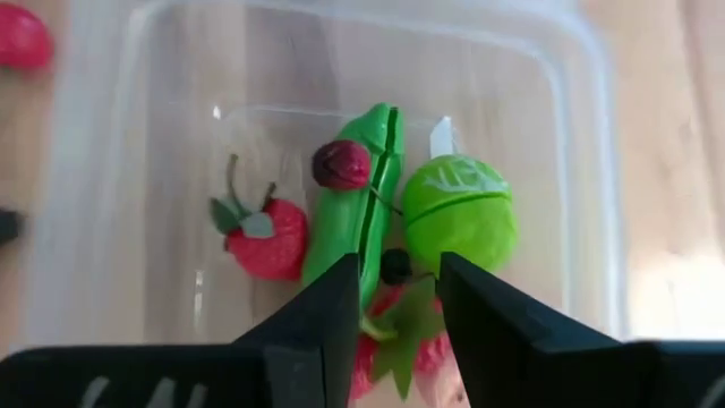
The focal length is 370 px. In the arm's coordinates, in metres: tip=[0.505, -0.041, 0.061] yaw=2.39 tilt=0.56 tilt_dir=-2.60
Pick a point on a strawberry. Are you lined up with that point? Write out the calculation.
Strawberry: at (265, 243)
Going straight down, the gripper lands at: (383, 268)
Error right in the picture ≈ -0.044 m
Error up in the picture ≈ 0.009 m
Picture right, in the arm's axes = (cos(yaw), sin(yaw)) = (cos(2.39), sin(2.39)) = (-0.731, 0.683)
Picture up, in the arm's axes = (-sin(yaw), cos(yaw)) = (-0.683, -0.731)
Move = error right × picture right + error up × picture up = -0.044 × (-0.731, 0.683) + 0.009 × (-0.683, -0.731) = (0.026, -0.037) m
Target = tip + move = (0.505, -0.041) + (0.026, -0.037) = (0.531, -0.078) m
Distance to move = √(0.026² + (-0.037)²) = 0.045 m
Lined up (within 0.02 m)? 0.045 ≥ 0.02, so no
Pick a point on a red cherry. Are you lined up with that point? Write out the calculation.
Red cherry: at (26, 41)
Going straight down, the gripper lands at: (383, 268)
Error right in the picture ≈ -0.139 m
Error up in the picture ≈ 0.086 m
Picture right, in the arm's axes = (cos(yaw), sin(yaw)) = (cos(2.39), sin(2.39)) = (-0.731, 0.683)
Picture up, in the arm's axes = (-sin(yaw), cos(yaw)) = (-0.683, -0.731)
Move = error right × picture right + error up × picture up = -0.139 × (-0.731, 0.683) + 0.086 × (-0.683, -0.731) = (0.043, -0.158) m
Target = tip + move = (0.505, -0.041) + (0.043, -0.158) = (0.548, -0.199) m
Distance to move = √(0.043² + (-0.158)²) = 0.164 m
Lined up (within 0.02 m)? 0.164 ≥ 0.02, so no
